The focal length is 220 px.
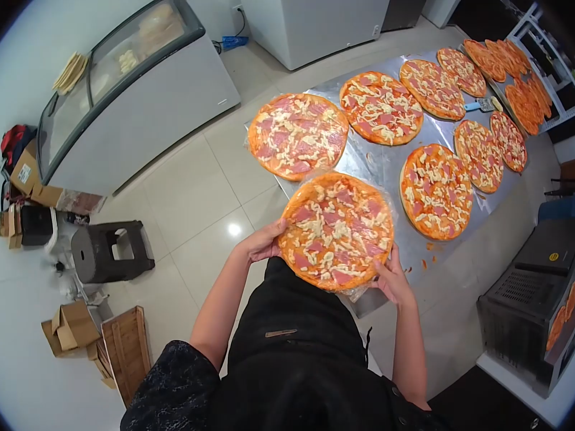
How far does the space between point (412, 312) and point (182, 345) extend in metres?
0.407

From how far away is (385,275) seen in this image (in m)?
0.405

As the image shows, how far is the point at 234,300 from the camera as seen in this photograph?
0.387 metres

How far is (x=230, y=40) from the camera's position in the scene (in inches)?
55.72

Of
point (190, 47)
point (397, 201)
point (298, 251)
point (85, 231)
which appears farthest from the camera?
point (85, 231)

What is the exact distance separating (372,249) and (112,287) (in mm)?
2006

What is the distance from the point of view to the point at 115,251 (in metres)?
1.425

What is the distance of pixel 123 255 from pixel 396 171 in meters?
2.005

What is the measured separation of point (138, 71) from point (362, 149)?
3.241ft

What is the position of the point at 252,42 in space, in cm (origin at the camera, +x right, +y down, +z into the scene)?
(-29.0, -150.5, 145.1)

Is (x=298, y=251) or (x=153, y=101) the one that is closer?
(x=298, y=251)

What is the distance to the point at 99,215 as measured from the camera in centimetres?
149.3

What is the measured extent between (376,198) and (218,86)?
1086 mm

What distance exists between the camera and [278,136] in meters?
0.532

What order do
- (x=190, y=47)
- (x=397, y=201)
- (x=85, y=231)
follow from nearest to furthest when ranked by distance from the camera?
(x=397, y=201), (x=190, y=47), (x=85, y=231)

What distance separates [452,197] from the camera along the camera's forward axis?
488 mm

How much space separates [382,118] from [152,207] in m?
1.544

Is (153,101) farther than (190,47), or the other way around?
(153,101)

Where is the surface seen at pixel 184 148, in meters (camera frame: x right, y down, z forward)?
(-0.745, -0.496, 1.427)

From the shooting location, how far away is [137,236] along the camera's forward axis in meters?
1.282

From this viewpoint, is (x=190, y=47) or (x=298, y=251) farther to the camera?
(x=190, y=47)

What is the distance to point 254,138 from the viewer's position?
1.740ft

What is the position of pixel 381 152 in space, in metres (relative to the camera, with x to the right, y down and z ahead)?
(0.245, -0.167, 0.524)
